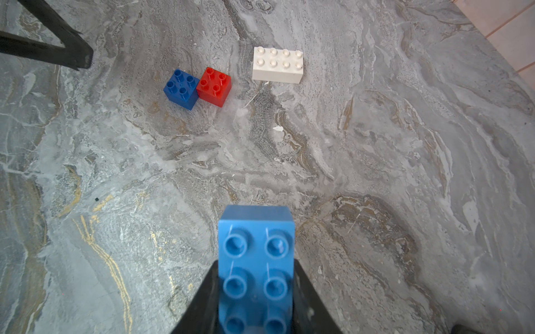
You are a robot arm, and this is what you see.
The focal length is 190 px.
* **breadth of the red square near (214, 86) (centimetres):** 3.5
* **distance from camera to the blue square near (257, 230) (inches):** 3.1
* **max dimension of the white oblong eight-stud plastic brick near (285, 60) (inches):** 2.5
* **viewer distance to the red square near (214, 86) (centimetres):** 22.2
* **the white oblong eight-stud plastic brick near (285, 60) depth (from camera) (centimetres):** 23.8
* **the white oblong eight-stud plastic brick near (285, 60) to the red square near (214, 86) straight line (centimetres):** 9.5
